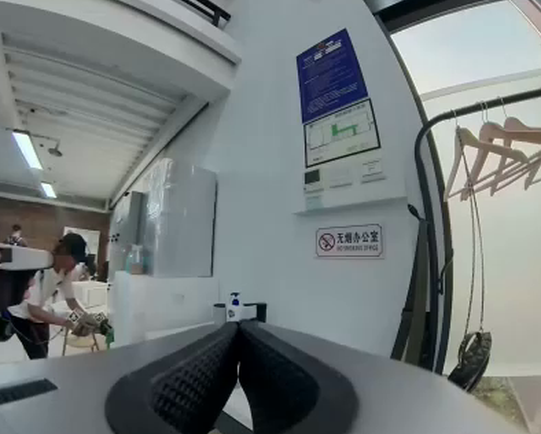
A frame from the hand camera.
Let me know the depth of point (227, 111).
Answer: 140.3 centimetres
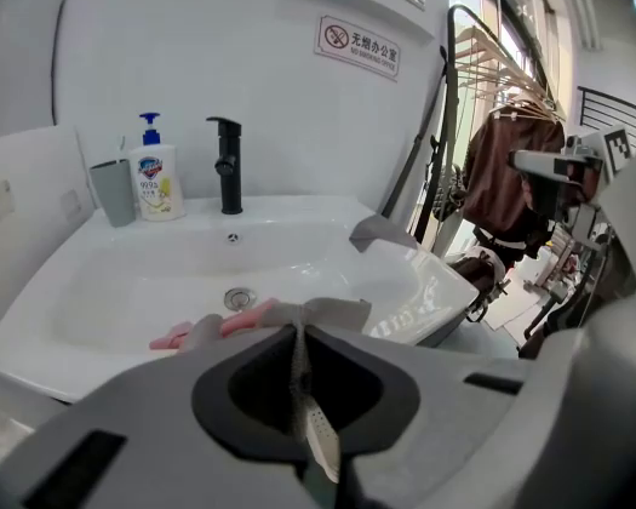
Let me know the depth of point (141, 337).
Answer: 21.6 centimetres
